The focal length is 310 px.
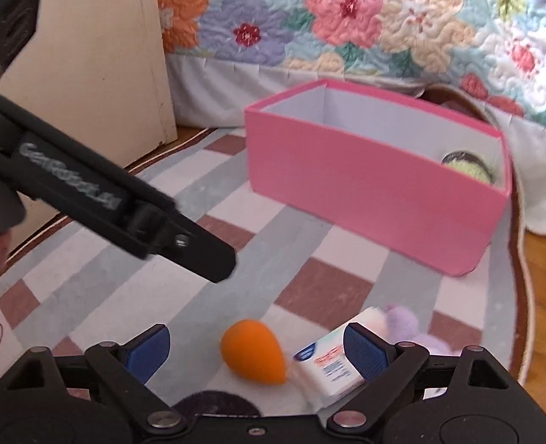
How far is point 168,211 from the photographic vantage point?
0.372 feet

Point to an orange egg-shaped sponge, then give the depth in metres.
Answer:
(255, 357), 0.200 metres

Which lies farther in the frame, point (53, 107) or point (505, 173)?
point (53, 107)

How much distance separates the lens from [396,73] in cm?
45.0

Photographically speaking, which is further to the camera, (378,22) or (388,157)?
(378,22)

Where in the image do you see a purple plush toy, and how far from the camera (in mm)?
(402, 324), 197 mm

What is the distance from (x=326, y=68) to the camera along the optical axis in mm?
499

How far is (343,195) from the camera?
321mm

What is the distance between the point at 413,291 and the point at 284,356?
14.8cm

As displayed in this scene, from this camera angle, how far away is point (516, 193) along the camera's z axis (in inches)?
13.69

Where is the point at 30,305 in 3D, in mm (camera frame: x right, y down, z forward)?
(-260, 82, 254)

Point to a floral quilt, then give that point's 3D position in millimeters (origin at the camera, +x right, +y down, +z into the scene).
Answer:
(384, 27), at (175, -307, 400)

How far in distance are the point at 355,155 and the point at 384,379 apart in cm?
24.6

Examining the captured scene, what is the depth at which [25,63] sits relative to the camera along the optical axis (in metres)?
0.262

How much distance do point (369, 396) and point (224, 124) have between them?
564mm

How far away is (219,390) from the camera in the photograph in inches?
7.97

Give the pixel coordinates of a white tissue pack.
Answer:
[329,371]

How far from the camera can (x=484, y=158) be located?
1.187 ft

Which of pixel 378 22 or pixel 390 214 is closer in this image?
pixel 390 214

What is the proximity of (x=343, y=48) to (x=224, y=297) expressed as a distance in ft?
1.500

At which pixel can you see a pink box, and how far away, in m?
(367, 192), 0.301 m

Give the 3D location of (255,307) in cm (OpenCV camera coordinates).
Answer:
(-1.5, 7.3, 26.4)

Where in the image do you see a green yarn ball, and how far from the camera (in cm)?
(468, 166), 31.9 cm
